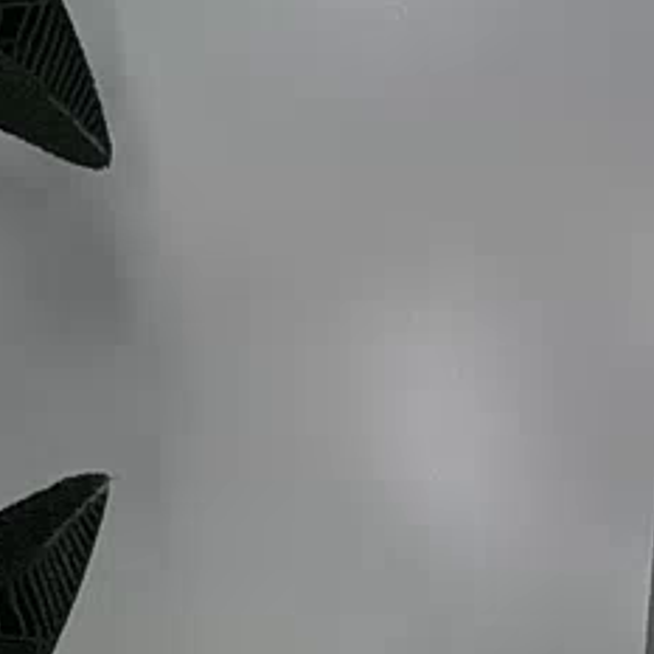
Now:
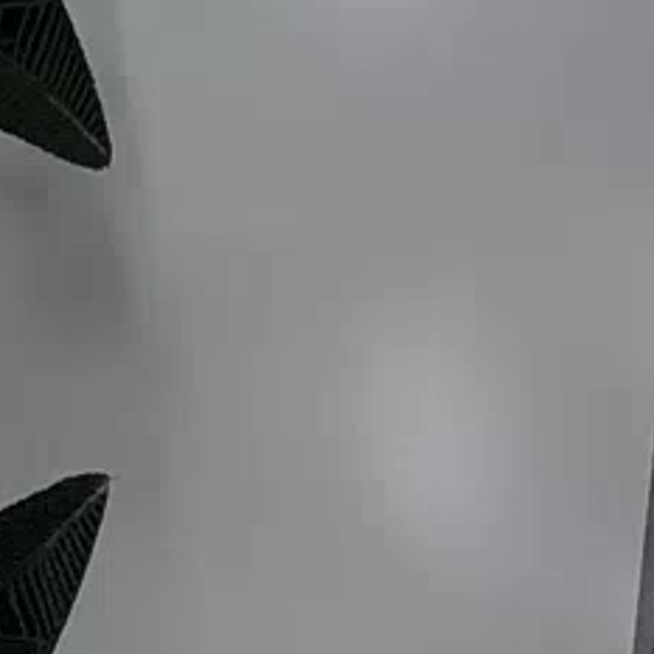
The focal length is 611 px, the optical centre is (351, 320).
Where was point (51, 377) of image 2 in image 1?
[51, 334]
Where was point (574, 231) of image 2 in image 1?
[575, 182]
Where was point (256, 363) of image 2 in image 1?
[257, 319]
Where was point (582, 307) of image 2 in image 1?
[586, 261]
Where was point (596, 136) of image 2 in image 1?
[596, 83]
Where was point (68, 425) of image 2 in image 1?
[69, 383]
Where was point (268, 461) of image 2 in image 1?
[271, 420]
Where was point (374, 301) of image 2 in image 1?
[374, 254]
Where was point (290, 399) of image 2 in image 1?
[292, 356]
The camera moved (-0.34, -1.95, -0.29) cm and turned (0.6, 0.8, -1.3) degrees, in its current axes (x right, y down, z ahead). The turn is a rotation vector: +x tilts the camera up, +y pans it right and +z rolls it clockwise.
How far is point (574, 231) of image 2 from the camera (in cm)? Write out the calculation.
Match in image 1: (575, 182)
Lens distortion: small
Without the rotation = (575, 182) rotated by (-0.6, -0.8, 1.3) degrees = (568, 194)
Disparity in y = 194 − 231 = -37 px
Pixels from centre = 194 − 320 = -126 px
Depth = (focal length × move down − pixels from centre × move ahead) / disparity = (611 × (-1.95) − (-126) × (-0.29)) / (-37) = (-1191.45 − 36.54) / (-37) = -1227.99 / (-37) = 33.2 cm
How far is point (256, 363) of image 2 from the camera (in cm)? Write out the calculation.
Match in image 1: (257, 319)
Lens distortion: small
Without the rotation = (257, 319) rotated by (-0.6, -0.8, 1.3) degrees = (248, 323)
Disparity in y = 323 − 363 = -40 px
Pixels from centre = 323 − 320 = 3 px
Depth = (focal length × move down − pixels from centre × move ahead) / disparity = (611 × (-1.95) − 3 × (-0.29)) / (-40) = (-1191.45 − (-0.87)) / (-40) = -1190.58 / (-40) = 29.8 cm
